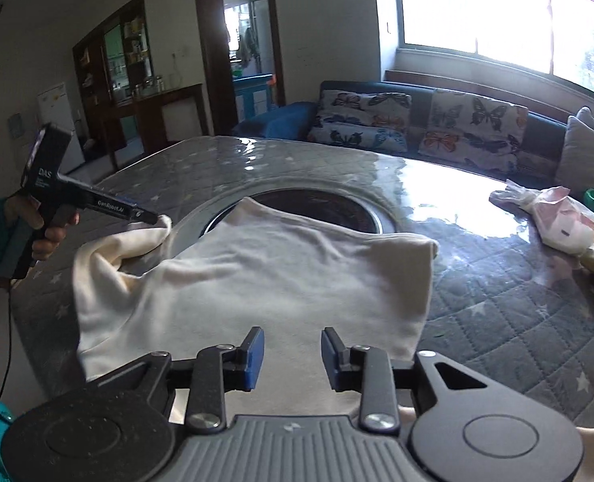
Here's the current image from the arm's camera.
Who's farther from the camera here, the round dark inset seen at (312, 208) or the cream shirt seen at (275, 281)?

the round dark inset

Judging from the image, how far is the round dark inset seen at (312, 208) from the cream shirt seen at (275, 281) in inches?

6.3 inches

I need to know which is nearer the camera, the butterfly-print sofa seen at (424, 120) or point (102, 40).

the butterfly-print sofa seen at (424, 120)

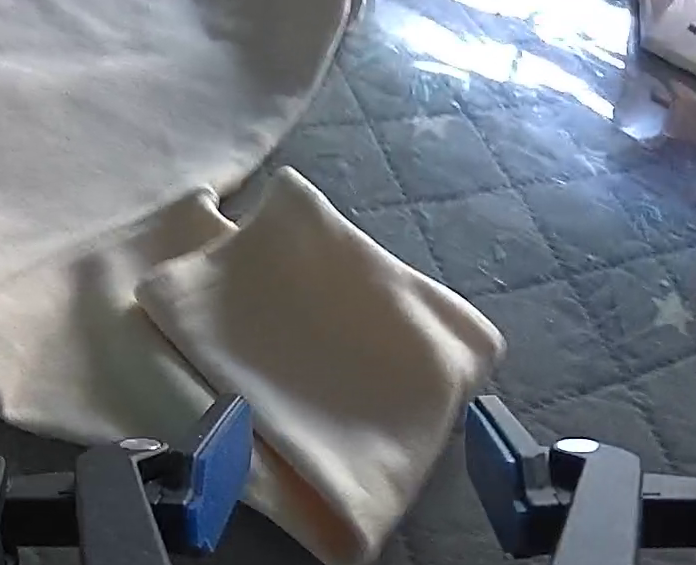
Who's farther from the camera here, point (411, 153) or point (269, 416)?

point (411, 153)

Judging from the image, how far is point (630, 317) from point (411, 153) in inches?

4.8 inches

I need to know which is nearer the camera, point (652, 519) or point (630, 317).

point (652, 519)

